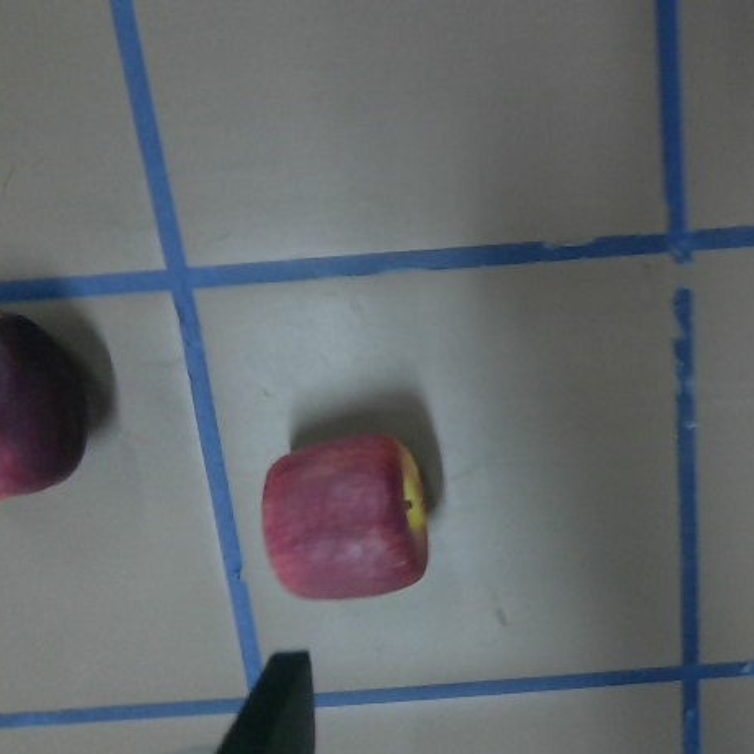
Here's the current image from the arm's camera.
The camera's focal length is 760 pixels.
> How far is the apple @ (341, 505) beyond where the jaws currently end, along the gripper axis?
0.167 metres
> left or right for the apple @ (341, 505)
left
